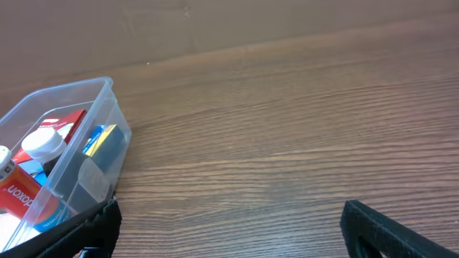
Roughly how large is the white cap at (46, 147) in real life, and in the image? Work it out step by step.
True size ≈ 3.2 cm
Edges: (32, 133), (56, 156)
Size in pixels = sqrt((56 - 32)^2 + (156 - 133)^2) = 33 px
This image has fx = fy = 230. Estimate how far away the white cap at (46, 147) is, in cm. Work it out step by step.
Depth = focal length * true size / size in pixels = 230 * 3.2 / 33 = 22.3 cm
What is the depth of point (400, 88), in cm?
36.2
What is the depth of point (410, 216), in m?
0.221
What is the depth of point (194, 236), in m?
0.243
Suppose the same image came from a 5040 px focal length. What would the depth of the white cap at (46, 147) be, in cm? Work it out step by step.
Depth = focal length * true size / size in pixels = 5040 * 3.2 / 33 = 488.7 cm
